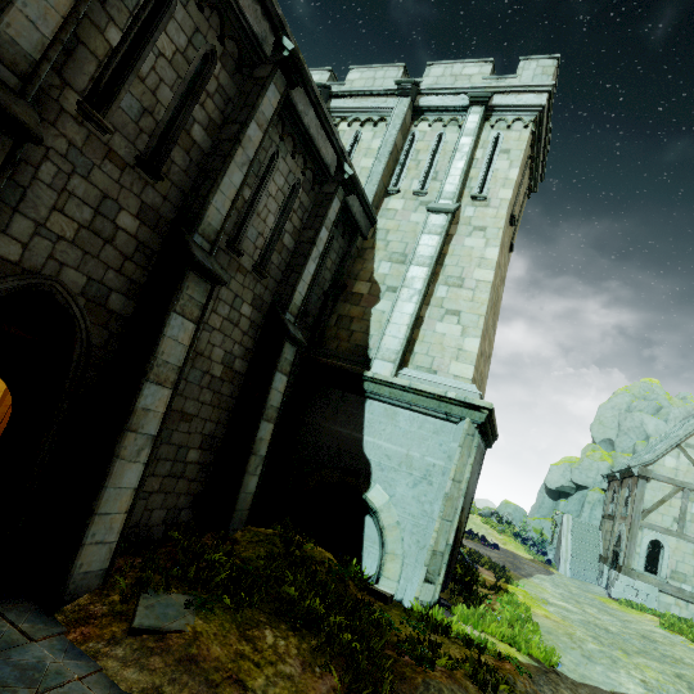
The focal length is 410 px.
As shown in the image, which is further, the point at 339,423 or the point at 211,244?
the point at 339,423

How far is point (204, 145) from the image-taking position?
297 inches

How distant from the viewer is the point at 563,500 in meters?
38.9

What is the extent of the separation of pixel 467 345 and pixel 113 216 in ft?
27.0

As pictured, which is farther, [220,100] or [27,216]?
[220,100]

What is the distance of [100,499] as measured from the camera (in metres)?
5.90

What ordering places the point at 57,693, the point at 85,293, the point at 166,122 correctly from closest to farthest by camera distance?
the point at 57,693, the point at 85,293, the point at 166,122

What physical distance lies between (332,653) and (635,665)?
939cm

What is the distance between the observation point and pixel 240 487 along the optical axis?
28.6 feet

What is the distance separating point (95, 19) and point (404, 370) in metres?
8.67

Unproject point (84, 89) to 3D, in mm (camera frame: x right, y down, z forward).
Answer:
(-3459, -3412, 5703)

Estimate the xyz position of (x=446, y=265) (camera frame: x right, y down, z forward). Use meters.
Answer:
(2.98, -2.40, 12.02)

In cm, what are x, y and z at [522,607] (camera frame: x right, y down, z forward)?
(516, 762, 1166)

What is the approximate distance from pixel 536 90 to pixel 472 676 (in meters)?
15.5

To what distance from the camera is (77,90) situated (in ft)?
18.5

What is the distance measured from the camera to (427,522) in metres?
9.40

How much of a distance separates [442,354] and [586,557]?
26.1 meters

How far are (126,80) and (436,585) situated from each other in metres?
10.8

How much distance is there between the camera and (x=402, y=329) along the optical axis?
11.1 m

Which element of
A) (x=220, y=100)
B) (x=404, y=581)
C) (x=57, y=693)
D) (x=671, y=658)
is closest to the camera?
(x=57, y=693)

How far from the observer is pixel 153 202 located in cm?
691

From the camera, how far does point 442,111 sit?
557 inches
